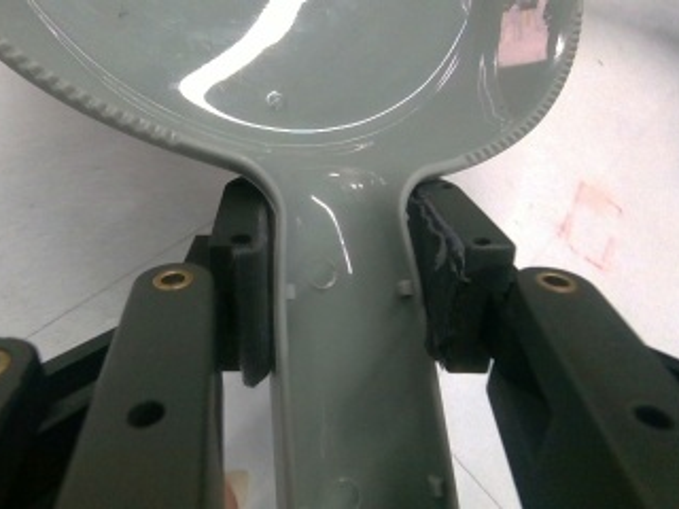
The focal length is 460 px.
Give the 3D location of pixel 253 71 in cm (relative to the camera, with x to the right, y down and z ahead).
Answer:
(-2.2, -4.8, 11.8)

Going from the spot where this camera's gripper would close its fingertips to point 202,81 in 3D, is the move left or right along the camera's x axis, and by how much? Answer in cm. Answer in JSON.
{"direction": "left", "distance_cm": 3.1}

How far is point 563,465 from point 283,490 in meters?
0.05

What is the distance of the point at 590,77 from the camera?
0.28 m

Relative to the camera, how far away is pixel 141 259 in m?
0.15

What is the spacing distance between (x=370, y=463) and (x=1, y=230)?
0.13 metres

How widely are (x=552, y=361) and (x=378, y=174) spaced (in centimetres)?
5.6

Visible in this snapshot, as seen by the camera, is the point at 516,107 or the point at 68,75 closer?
the point at 68,75

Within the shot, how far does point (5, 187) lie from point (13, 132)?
0.89 inches

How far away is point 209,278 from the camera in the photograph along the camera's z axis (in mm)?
78

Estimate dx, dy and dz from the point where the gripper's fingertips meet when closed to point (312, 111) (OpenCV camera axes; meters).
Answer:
(-0.004, -0.033, 0.014)

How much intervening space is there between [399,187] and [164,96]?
0.194 ft

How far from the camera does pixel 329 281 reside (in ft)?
0.31

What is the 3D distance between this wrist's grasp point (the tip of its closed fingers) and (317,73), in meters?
0.05

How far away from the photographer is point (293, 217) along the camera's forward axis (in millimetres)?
99

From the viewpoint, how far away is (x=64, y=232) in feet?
0.46

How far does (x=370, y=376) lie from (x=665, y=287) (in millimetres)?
192

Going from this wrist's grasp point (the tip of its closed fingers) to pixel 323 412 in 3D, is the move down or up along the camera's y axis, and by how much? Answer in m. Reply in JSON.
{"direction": "down", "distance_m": 0.034}

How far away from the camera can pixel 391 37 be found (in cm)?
13.6

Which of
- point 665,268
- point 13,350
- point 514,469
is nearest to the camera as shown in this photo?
point 13,350

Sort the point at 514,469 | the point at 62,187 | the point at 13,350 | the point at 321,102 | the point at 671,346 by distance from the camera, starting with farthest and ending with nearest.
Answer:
the point at 671,346
the point at 62,187
the point at 321,102
the point at 514,469
the point at 13,350

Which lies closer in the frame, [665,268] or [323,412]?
[323,412]

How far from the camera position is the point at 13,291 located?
0.13 metres

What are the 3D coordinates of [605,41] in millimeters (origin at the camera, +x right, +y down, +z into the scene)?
(170, -137, 306)

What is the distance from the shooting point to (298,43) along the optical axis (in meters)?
0.12

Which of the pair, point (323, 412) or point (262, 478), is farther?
point (262, 478)

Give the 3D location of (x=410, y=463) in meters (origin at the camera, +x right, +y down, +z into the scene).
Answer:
(0.013, 0.038, 0.084)
